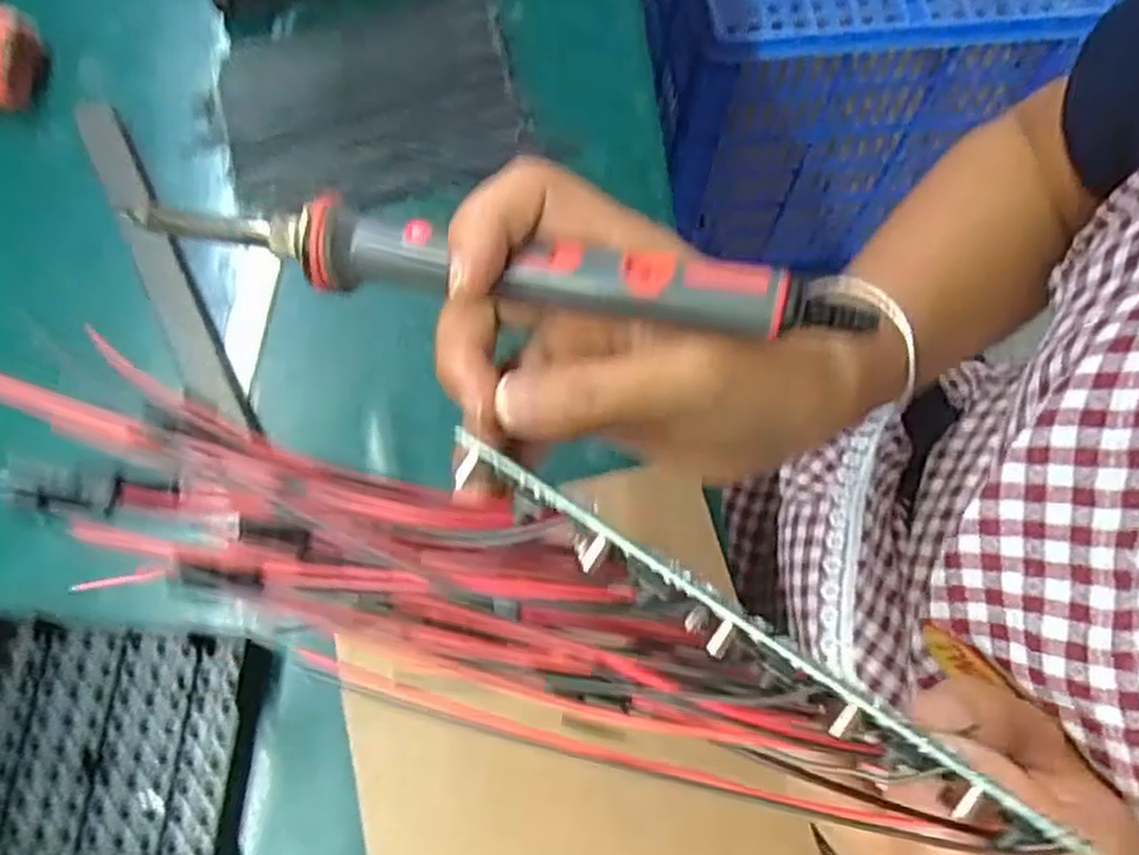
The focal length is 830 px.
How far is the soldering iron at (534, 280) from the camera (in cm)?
23.4
